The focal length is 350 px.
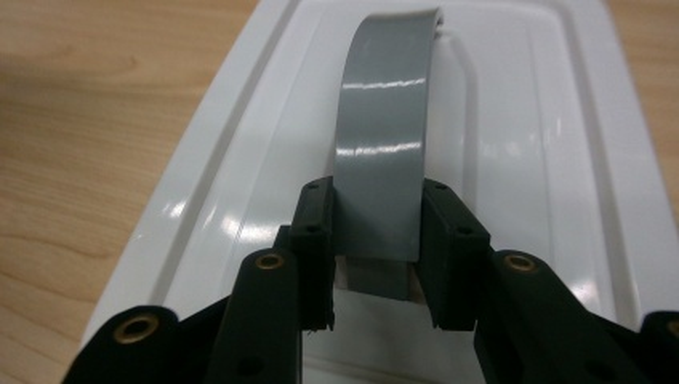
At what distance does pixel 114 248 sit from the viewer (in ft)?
0.428

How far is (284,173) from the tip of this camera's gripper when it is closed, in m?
0.045

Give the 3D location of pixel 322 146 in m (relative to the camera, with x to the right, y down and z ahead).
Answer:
(-0.007, -0.019, 0.148)

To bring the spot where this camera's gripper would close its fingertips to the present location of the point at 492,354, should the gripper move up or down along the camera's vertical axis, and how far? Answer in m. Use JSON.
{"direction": "down", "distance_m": 0.025}

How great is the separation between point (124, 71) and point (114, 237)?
95 millimetres

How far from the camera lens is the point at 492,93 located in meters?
0.156

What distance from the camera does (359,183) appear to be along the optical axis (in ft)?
0.302

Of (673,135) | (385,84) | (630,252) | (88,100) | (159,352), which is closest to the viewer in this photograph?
(159,352)

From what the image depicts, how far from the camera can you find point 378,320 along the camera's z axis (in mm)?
105

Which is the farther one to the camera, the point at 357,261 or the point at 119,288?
the point at 119,288

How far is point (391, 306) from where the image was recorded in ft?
0.308

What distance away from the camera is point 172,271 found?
0.125 meters

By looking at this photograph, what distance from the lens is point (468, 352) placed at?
0.105 meters

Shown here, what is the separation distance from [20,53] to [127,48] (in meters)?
0.060

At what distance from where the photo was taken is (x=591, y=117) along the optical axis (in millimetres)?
147

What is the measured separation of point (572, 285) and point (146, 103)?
192mm

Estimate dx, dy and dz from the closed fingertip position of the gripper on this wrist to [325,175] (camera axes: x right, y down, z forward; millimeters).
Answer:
(-14, -13, 27)

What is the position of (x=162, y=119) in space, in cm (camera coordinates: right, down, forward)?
(-8.2, -3.4, 16.0)

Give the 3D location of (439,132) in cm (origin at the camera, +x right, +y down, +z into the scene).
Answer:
(4.3, -2.5, 14.8)

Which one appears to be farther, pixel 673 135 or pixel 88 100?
pixel 88 100

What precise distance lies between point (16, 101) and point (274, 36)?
0.132 meters

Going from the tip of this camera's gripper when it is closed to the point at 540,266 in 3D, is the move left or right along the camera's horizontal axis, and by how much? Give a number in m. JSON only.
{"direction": "right", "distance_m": 0.031}

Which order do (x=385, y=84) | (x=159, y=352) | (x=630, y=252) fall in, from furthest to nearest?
(x=630, y=252), (x=385, y=84), (x=159, y=352)

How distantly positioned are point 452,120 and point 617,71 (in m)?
0.083

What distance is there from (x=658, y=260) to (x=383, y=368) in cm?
10.0

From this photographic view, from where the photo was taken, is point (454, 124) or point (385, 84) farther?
point (454, 124)

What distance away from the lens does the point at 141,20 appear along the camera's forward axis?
19.8 cm
